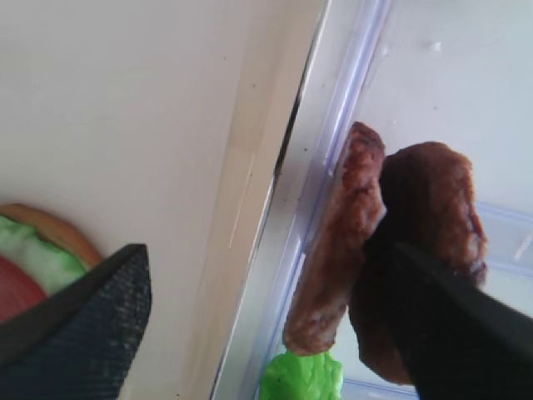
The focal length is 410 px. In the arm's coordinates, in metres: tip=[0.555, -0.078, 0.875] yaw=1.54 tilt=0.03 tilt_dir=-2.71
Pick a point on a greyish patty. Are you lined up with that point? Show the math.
Greyish patty: pixel (338, 241)
Spot straight below the gripper: (269, 177)
Gap right in the picture ≈ 0.021 m
Gap up in the picture ≈ 0.011 m (as if seen from straight overhead; perspective puts the point's pixel below the landing spot)
Picture right, in the arm's axes = (cos(yaw), sin(yaw)) = (cos(1.54), sin(1.54)) = (0.031, 1.000)
Picture up, in the arm's axes = (-sin(yaw), cos(yaw)) = (-1.000, 0.031)
Move = gap right · picture right + gap up · picture up = 0.021 · (0.031, 1.000) + 0.011 · (-1.000, 0.031) = (-0.010, 0.021) m
Target = tip + move = (0.555, -0.078) + (-0.010, 0.021) = (0.545, -0.057) m
Distance to move = √((-0.010)² + 0.021²) = 0.023 m
Lined up (within 0.02 m)? 0.023 ≥ 0.02, so no
